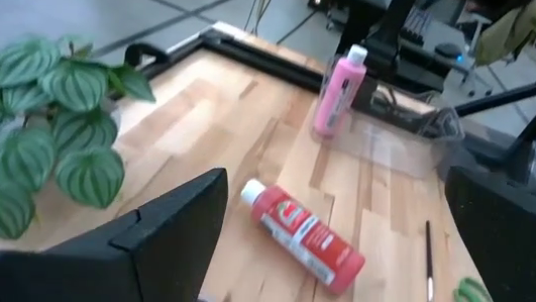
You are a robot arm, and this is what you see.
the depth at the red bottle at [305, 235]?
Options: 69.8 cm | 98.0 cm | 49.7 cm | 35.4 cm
35.4 cm

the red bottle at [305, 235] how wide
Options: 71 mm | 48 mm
48 mm

